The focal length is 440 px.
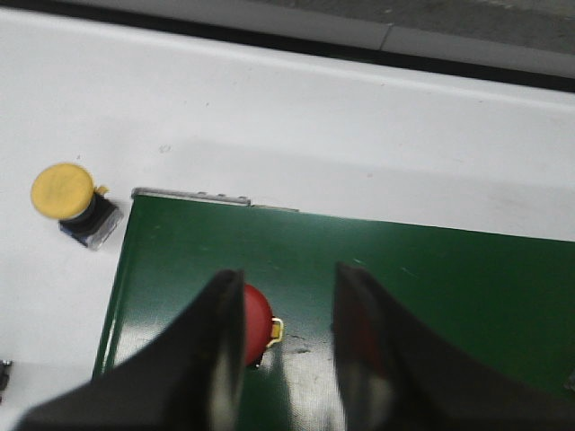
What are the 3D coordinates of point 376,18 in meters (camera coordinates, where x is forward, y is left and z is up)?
(0.371, -0.074, 0.148)

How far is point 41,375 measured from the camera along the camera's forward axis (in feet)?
1.025

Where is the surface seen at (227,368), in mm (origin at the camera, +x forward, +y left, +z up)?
(94, 13, -37)

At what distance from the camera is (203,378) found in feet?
0.250

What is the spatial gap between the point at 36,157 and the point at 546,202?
1.433ft

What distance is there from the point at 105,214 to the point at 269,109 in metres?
0.167

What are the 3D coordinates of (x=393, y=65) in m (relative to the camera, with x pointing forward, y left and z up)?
(0.430, -0.103, 0.127)

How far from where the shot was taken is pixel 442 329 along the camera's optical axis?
0.909ft

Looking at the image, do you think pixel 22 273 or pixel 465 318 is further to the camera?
pixel 22 273

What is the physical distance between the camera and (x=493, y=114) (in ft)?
1.374

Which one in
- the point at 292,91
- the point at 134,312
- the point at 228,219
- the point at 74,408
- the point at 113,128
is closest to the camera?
the point at 74,408

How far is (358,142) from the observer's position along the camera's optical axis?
0.396m

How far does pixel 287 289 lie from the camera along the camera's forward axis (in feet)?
0.910

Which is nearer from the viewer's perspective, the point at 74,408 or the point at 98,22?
the point at 74,408

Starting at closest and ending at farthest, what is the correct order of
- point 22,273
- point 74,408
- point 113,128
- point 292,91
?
1. point 74,408
2. point 22,273
3. point 113,128
4. point 292,91

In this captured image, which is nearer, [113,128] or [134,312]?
[134,312]

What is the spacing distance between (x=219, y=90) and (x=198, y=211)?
15.6 cm

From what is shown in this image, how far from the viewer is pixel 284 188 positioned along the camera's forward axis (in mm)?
374

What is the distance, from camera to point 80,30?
0.411 metres

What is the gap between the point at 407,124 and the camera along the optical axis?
40.7 cm

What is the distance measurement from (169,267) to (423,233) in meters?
0.167

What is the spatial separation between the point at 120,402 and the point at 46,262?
320 millimetres

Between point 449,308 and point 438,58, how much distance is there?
252 millimetres
